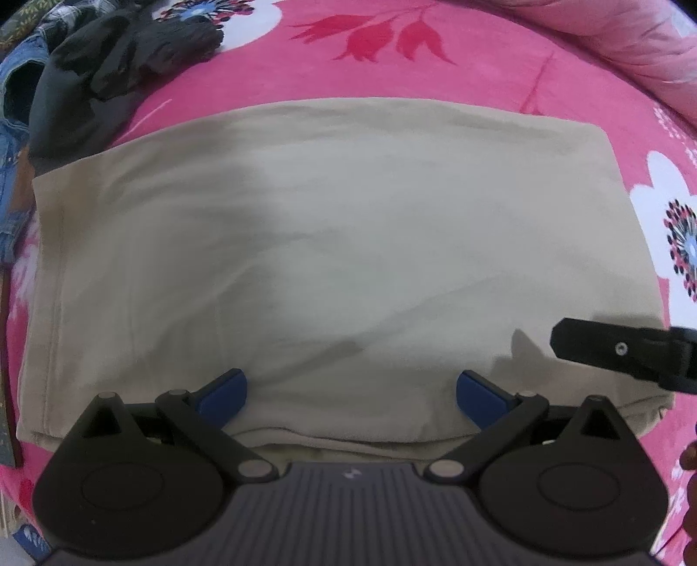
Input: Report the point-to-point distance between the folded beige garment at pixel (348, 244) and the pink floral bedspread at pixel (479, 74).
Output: 7.7 in
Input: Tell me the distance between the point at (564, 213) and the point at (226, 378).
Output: 8.1 in
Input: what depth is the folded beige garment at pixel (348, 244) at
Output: 5.9 in
